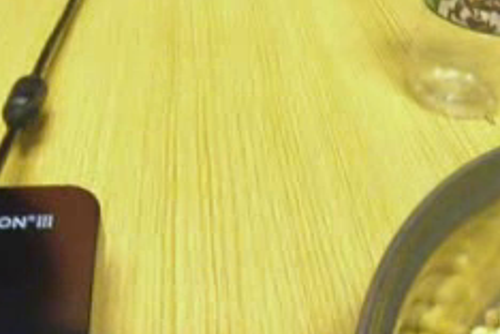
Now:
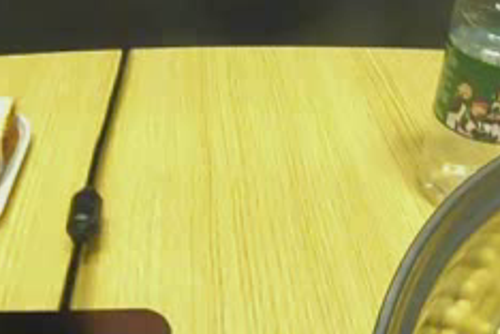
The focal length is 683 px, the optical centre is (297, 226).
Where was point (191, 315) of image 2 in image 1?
[135, 208]
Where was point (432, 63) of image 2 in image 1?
out of view
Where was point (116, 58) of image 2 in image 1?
out of view
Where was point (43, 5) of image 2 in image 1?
out of view
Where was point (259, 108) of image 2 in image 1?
[233, 11]
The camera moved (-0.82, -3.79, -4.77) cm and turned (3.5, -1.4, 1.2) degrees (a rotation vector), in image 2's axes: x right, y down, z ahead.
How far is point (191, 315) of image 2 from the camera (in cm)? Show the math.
Same point in image 1: (135, 208)
Lens distortion: too large to triangulate
Estimated depth ~ 33.4 cm
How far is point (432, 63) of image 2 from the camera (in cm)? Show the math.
Same point in image 1: out of view, so can't triangulate
Estimated depth ~ 60.8 cm
